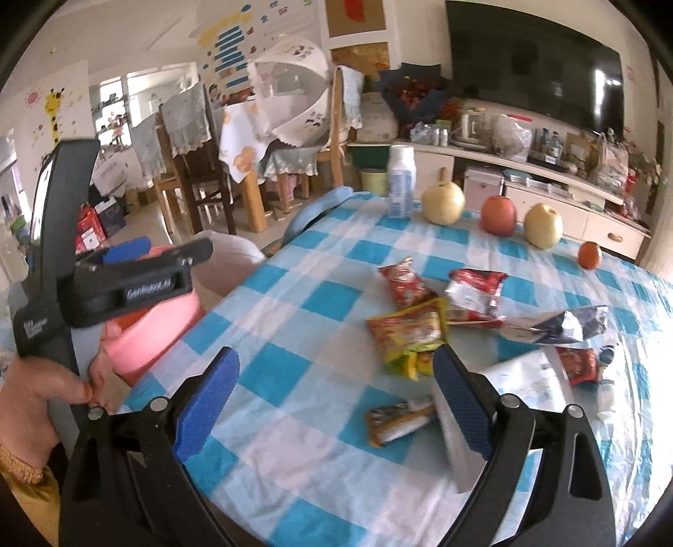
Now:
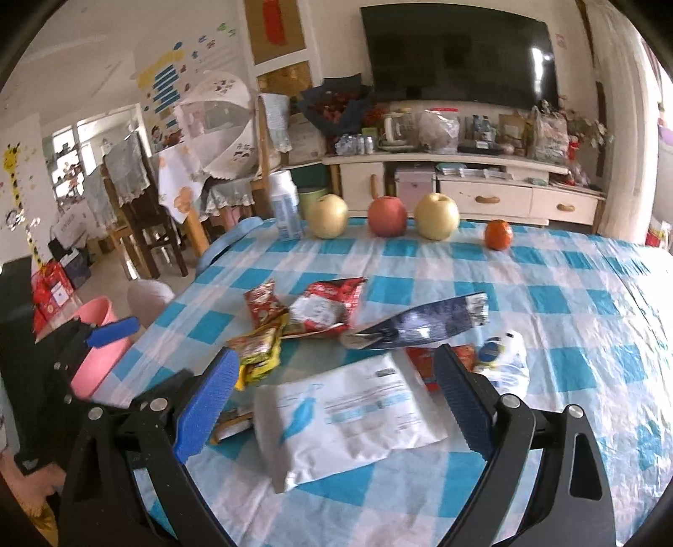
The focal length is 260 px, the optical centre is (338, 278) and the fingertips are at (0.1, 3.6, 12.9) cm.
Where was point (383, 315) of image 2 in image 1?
[519, 312]
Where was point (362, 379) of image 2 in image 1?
[533, 371]
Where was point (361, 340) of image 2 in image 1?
[527, 334]
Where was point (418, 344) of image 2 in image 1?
[563, 343]
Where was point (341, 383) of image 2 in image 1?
[520, 374]
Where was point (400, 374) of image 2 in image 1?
[553, 369]
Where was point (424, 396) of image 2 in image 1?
[568, 390]
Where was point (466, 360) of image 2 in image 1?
[593, 361]
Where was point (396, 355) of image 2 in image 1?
[548, 351]
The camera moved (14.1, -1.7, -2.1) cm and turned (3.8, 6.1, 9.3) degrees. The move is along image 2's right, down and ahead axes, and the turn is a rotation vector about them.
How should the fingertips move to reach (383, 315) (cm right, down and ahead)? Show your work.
Same point in image 1: (519, 312)
Lens distortion: too large to triangulate
Depth by eye ≈ 29.6 cm
Right of the camera = (x − centre x) × depth ÷ focal length = (383 − 338) × 29.6 ÷ 260 = 5.1 cm
Down from the camera = (y − centre y) × depth ÷ focal length = (315 − 278) × 29.6 ÷ 260 = 4.2 cm
From the fingertips = (right, down, depth) − fingertips = (5.1, 4.2, 29.6) − (0.1, 3.6, 12.9) = (5.0, 0.6, 16.7) cm
Between the fingers? no
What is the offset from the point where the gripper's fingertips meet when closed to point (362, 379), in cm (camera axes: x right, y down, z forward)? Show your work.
Same point in image 1: (533, 371)
Lens distortion: too large to triangulate
Depth by eye ≈ 20.0 cm
Right of the camera ≈ 2.0 cm
Down from the camera ≈ 8.2 cm
From the fingertips = (right, down, depth) − fingertips = (2.0, 8.2, 20.0) − (0.1, 3.6, 12.9) = (1.9, 4.6, 7.1) cm
Between the fingers? no
